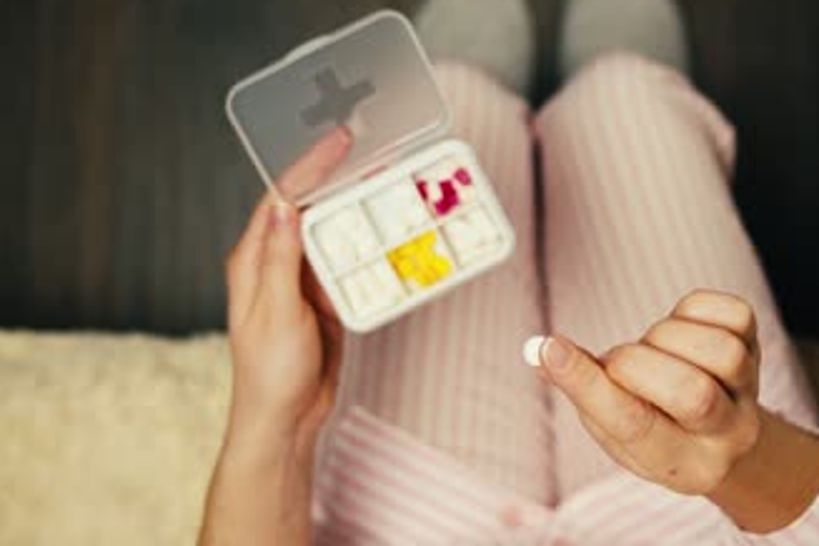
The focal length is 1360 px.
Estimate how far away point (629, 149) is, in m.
0.641
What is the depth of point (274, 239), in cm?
52.8
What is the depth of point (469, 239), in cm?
58.6
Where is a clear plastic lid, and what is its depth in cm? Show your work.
Position in the image: (339, 108)
Edge pixels: (251, 154), (429, 63)
Apparent size = sqrt((429 - 251)^2 + (154 - 63)^2) = 200 px
Physical size ≈ 8.3 cm
Depth = focal length * physical size / apparent size = 1360 * 8.3 / 200 = 56.4 cm
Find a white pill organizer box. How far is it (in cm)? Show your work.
Position in the image: (371, 169)
Edge pixels: (304, 46), (439, 294)
Apparent size = sqrt((439 - 304)^2 + (294 - 46)^2) = 282 px
Physical size ≈ 11.9 cm
Depth = focal length * physical size / apparent size = 1360 * 11.9 / 282 = 57.4 cm
